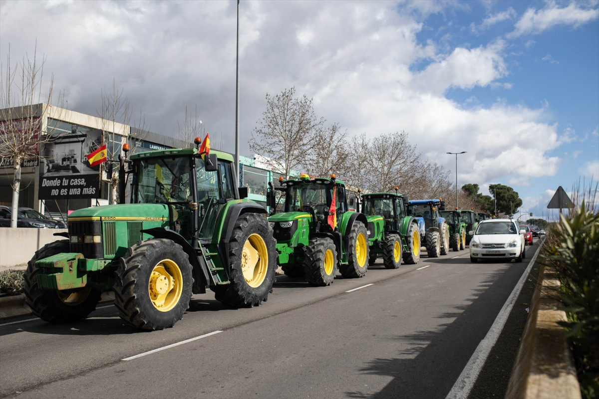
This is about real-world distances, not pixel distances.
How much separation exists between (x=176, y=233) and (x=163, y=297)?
1043 millimetres

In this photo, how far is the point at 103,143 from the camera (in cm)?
1770

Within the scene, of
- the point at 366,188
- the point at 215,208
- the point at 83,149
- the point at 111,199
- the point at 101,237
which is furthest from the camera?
the point at 366,188

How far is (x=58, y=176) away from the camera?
16234mm

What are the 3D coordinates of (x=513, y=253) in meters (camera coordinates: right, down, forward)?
(8.04, 2.01, 17.92)

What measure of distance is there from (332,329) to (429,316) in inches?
76.0

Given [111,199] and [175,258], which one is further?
[111,199]

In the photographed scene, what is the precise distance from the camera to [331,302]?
9602mm

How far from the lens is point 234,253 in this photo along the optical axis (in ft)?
27.9

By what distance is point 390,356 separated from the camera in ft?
18.6

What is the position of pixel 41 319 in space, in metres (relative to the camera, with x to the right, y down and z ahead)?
(-4.47, 2.08, 8.27)

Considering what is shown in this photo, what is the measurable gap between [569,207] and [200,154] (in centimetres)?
563

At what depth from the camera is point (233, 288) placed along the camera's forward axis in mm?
8578

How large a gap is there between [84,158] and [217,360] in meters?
25.9

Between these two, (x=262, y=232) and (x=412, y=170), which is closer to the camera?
(x=262, y=232)

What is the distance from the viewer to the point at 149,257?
680 cm

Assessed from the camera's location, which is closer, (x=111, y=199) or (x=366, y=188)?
(x=111, y=199)

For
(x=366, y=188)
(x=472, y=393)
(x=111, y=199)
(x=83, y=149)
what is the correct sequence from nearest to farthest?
(x=472, y=393), (x=111, y=199), (x=83, y=149), (x=366, y=188)

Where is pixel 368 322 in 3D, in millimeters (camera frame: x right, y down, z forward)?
(1090, 1948, 7539)

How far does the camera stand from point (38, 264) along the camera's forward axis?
668 centimetres

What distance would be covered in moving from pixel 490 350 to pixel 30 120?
1630 centimetres

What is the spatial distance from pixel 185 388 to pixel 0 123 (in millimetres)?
16141

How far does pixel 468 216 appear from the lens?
33969 mm
